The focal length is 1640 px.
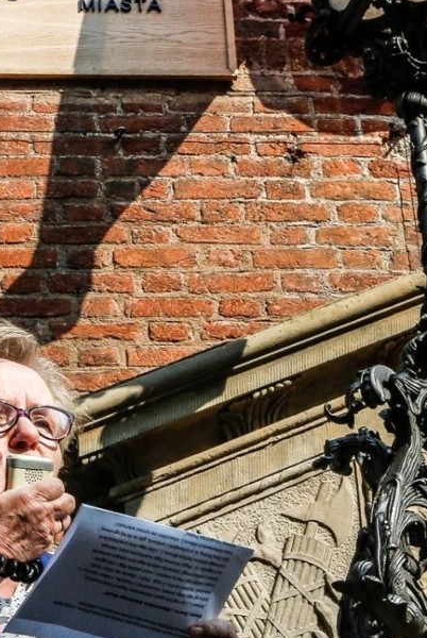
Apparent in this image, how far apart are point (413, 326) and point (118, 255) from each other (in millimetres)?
2368

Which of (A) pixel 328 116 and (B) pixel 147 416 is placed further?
(A) pixel 328 116

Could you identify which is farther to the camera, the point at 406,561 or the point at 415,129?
the point at 415,129

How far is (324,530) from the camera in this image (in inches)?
168

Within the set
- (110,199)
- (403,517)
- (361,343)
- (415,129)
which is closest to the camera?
(403,517)

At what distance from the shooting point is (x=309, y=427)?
14.6ft

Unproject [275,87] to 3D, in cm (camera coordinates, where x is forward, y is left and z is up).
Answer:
(723, -27, 102)

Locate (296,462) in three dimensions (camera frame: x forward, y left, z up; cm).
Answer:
(438, -22, -38)

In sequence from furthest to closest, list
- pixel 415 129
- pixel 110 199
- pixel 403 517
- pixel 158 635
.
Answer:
pixel 110 199
pixel 415 129
pixel 403 517
pixel 158 635

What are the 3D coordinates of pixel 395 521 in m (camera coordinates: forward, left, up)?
(2.71, -0.30, -0.33)

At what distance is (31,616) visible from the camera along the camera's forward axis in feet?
7.08

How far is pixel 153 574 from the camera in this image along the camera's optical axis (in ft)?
7.36

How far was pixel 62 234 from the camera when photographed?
22.3ft

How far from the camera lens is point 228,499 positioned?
436 cm

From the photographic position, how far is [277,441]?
4428 mm

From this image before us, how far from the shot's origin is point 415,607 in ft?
8.61

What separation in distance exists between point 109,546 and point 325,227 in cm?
480

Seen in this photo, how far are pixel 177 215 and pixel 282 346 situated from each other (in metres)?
2.40

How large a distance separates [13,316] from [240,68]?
158 cm

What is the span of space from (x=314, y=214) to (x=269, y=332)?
7.77 ft

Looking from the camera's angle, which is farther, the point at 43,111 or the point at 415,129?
the point at 43,111

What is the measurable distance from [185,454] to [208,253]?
2.39 m

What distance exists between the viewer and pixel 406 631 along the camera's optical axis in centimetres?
261
